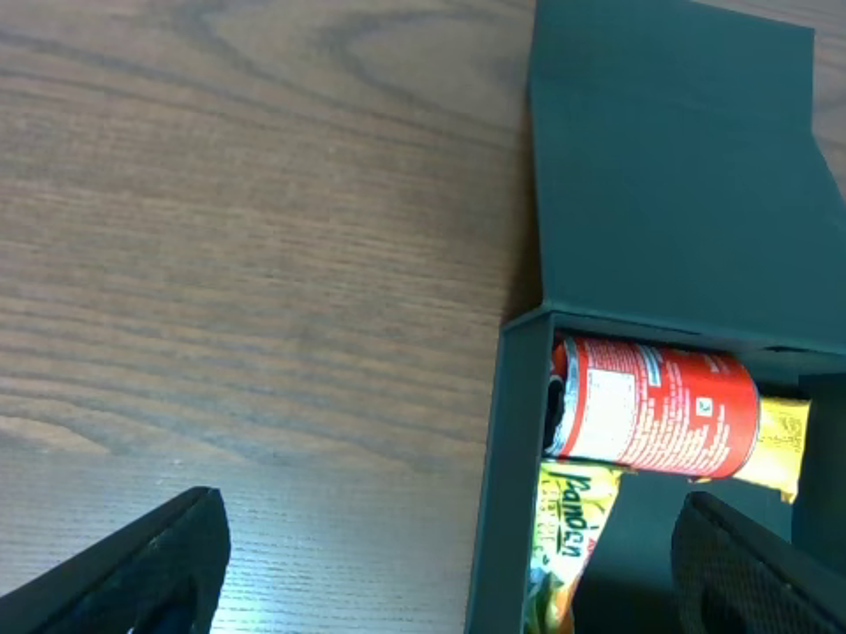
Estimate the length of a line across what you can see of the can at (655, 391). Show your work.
Actual size ≈ 6.1 cm
Endpoints: (645, 470), (661, 347)
Size in pixels = √((661 - 645)² + (470 - 347)²) = 124 px
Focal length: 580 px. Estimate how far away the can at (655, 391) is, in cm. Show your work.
Distance = focal length × actual size / size in pixels = 580 × 6.1 / 124 = 28.5 cm
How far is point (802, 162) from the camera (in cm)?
36.2
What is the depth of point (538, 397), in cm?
26.3
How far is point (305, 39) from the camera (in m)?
0.34
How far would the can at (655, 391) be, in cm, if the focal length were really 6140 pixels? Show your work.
Distance = focal length × actual size / size in pixels = 6140 × 6.1 / 124 = 302.0 cm
